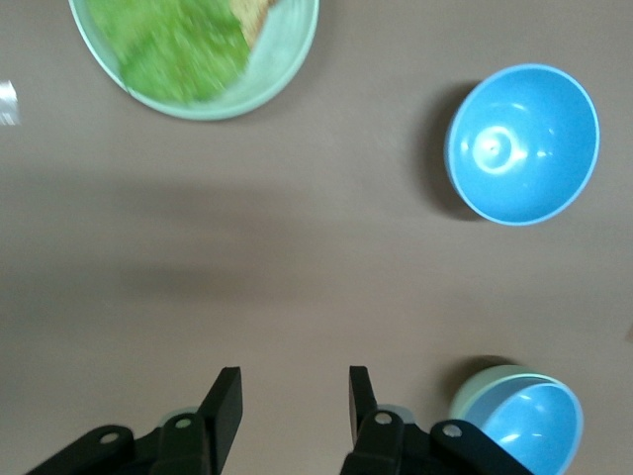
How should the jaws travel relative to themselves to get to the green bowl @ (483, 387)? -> The move is 6.9 in to the right, 4.1 in down and 8.4 in forward.
